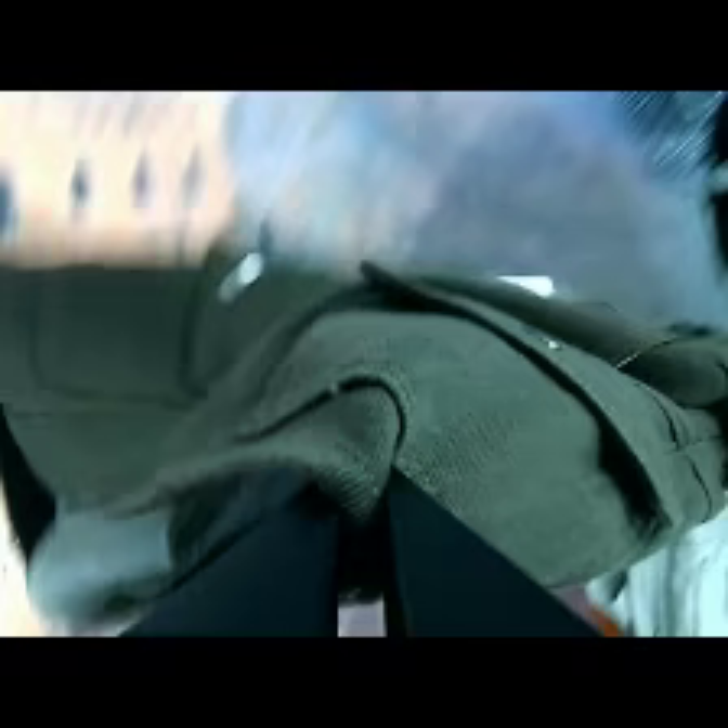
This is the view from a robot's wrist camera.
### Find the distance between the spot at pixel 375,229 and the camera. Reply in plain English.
It's 636mm away.

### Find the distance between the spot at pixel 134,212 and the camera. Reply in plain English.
It's 535mm away.

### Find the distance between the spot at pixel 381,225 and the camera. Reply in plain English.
It's 639mm away.

